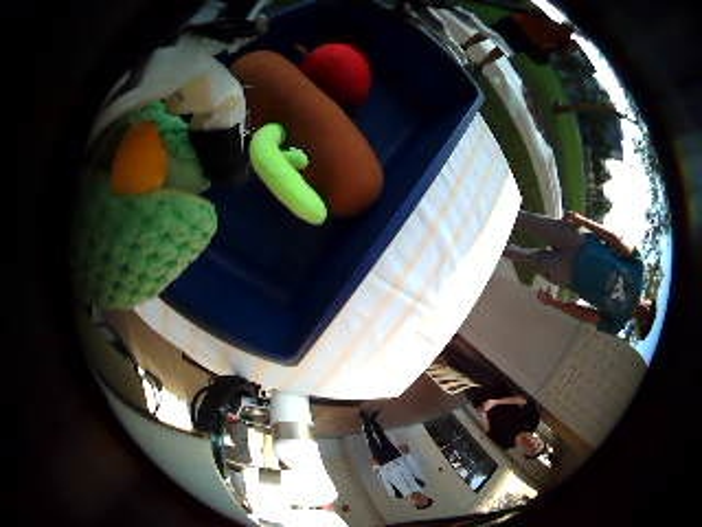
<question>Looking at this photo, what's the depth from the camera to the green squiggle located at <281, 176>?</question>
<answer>Around 3.3 inches.</answer>
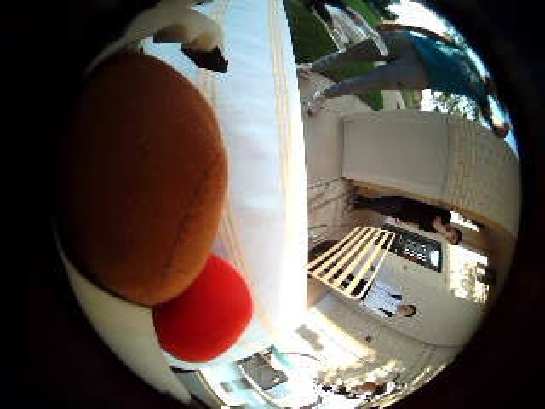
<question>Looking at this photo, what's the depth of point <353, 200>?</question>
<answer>Around 74.3 inches.</answer>
